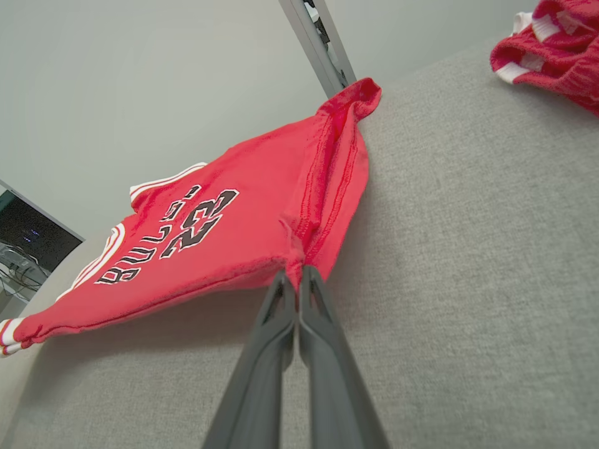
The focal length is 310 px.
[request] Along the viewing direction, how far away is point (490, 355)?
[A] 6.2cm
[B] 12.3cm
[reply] [B]
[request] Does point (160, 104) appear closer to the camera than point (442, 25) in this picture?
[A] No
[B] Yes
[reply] [A]
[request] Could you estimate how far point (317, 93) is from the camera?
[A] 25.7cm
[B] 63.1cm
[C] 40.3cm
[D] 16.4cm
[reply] [B]
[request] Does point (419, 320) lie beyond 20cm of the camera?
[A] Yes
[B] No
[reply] [B]
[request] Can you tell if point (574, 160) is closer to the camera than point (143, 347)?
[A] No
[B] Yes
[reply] [B]
